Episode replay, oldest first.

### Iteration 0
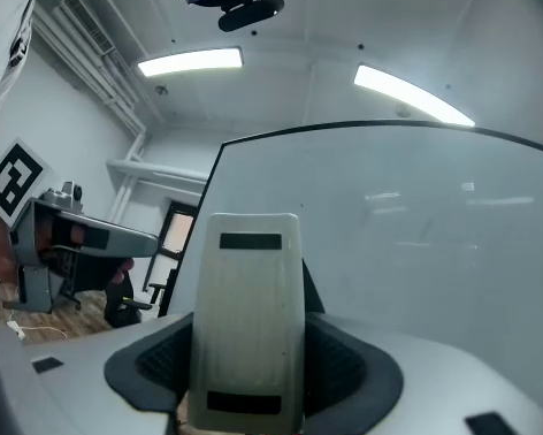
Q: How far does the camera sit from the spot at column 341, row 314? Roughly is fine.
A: It's about 303mm away.
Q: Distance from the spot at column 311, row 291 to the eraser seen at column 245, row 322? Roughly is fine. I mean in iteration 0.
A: ~44mm
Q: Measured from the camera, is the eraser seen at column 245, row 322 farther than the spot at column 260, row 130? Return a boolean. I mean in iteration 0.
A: false

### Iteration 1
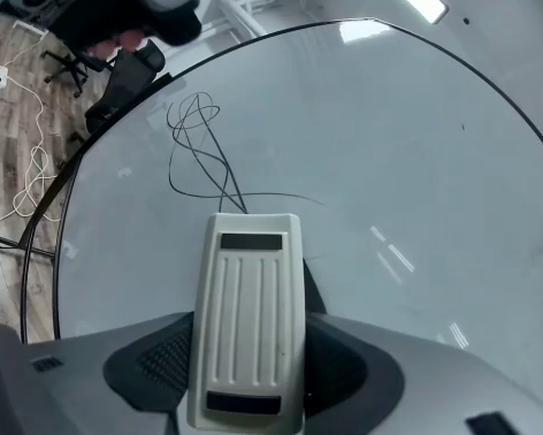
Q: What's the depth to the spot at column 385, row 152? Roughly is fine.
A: I'd say 137mm.

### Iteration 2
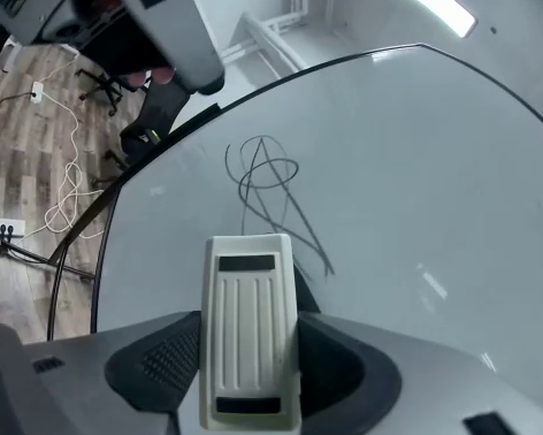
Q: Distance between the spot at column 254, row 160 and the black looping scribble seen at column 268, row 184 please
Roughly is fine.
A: approx 49mm
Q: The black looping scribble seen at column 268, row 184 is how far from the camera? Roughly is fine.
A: Maybe 191mm.
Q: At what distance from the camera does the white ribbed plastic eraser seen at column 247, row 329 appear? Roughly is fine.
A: Around 78mm.
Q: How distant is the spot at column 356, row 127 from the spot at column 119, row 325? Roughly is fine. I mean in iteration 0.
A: Roughly 1922mm.
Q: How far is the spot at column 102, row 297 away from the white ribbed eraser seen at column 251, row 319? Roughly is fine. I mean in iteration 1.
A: It's about 191mm.

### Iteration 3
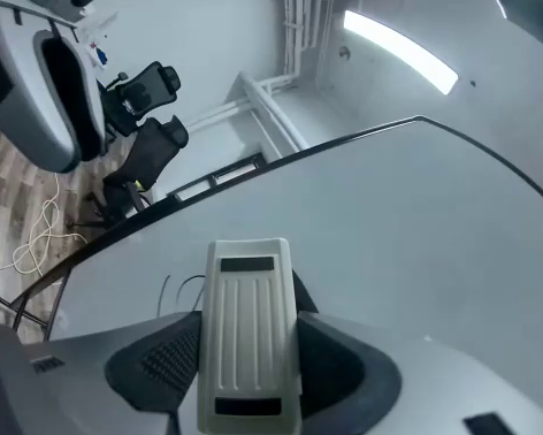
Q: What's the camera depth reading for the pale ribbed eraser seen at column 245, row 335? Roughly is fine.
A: Around 76mm.
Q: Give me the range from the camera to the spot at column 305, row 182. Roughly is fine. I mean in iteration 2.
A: Somewhere near 178mm.
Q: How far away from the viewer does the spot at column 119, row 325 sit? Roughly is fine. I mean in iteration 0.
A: The depth is 956mm.
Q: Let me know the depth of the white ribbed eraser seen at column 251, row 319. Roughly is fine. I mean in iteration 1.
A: Somewhere near 74mm.
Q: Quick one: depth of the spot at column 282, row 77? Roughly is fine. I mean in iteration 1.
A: Looks like 210mm.
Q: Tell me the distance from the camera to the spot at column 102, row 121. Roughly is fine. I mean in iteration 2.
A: Around 1163mm.
